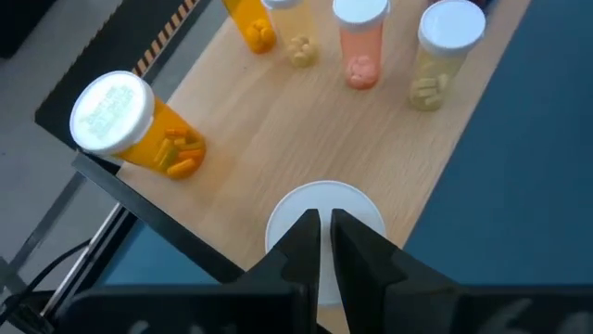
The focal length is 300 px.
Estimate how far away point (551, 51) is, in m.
0.324
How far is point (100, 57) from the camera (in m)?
1.714
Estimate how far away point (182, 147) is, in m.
0.193
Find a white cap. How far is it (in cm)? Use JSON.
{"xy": [114, 106], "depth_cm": 15.2}
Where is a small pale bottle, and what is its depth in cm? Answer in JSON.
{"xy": [451, 27], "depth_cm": 12.9}
